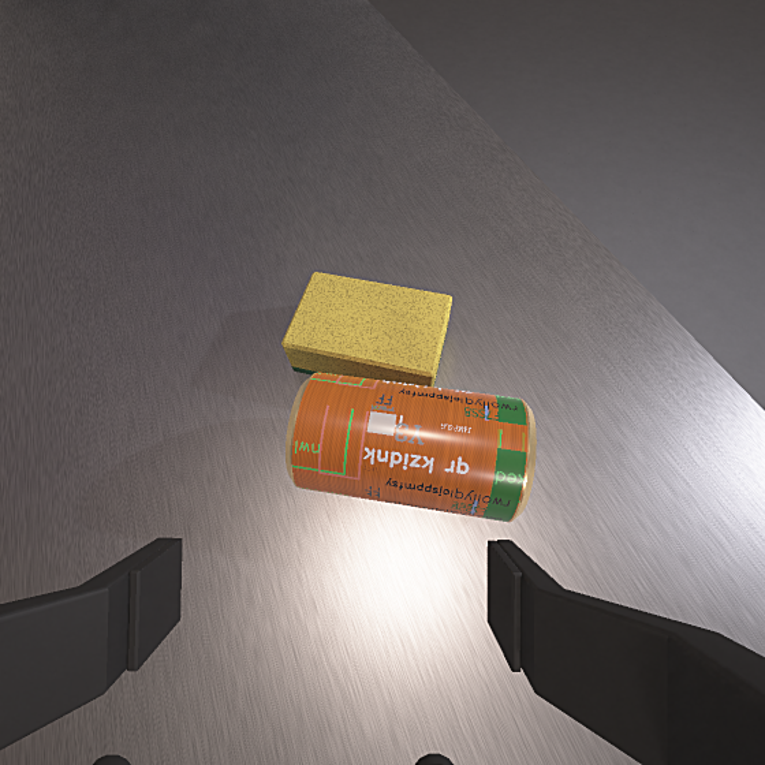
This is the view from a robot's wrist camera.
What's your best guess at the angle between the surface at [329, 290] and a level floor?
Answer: ~0°
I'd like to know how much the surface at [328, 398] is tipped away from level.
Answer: ~11°
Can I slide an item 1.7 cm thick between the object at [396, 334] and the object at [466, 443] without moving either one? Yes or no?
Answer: No
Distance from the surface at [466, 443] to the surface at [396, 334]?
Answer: ~9.6 cm
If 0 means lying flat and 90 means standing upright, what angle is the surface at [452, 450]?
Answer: ~20°
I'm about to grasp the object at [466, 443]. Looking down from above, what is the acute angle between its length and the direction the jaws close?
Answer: ~9°
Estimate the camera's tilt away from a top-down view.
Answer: ~29°
